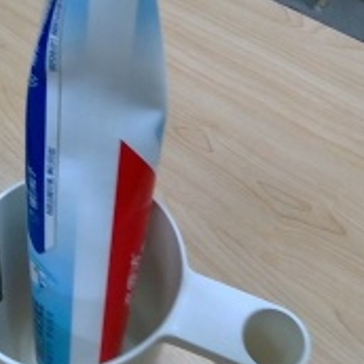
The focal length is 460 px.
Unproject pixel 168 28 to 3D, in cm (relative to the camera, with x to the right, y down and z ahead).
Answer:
(-1.2, -12.8, 38.4)

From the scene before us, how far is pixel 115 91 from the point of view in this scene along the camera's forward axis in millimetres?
131

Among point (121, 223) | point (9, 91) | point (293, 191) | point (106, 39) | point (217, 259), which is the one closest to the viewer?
point (106, 39)

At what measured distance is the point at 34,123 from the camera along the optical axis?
0.135 metres

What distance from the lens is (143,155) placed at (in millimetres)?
144

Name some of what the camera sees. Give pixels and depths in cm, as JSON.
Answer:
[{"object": "tube", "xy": [94, 144], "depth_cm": 13.7}, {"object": "side handle", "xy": [238, 342], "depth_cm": 13.9}]

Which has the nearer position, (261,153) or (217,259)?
(217,259)

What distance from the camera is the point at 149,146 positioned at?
0.471ft

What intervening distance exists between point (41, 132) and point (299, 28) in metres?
0.326

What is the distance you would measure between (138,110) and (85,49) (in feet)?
0.078

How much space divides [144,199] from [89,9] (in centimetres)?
6.3

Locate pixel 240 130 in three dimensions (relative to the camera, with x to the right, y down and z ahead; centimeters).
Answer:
(4.0, -3.6, 32.6)

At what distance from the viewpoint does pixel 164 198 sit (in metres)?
0.285

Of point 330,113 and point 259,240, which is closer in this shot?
point 259,240

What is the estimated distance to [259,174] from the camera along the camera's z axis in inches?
12.00

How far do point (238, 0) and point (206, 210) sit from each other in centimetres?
22.8

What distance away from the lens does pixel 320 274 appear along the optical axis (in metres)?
0.267

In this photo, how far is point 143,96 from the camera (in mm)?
134
